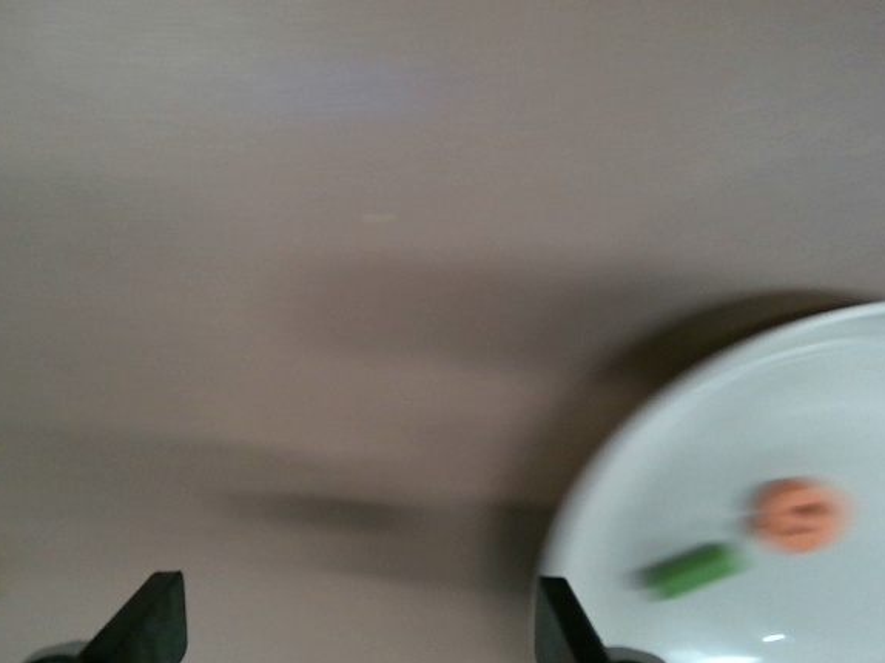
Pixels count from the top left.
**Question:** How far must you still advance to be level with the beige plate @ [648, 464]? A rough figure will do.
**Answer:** 3 cm

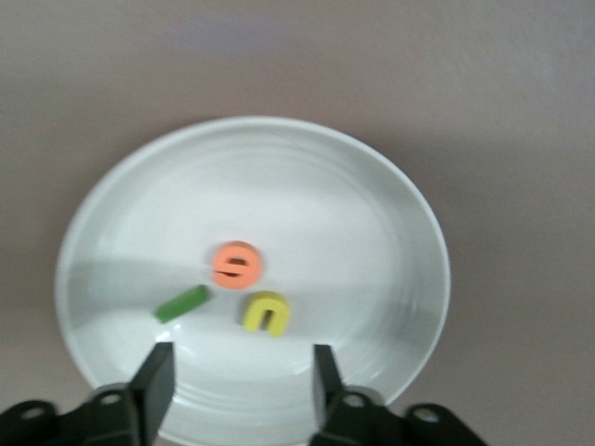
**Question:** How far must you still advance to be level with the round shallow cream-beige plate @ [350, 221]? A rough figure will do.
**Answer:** 5 cm

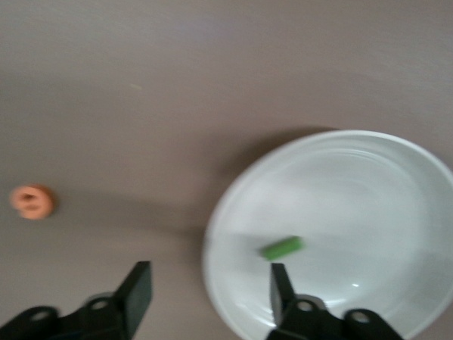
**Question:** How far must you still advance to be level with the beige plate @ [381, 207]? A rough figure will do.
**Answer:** 6 cm

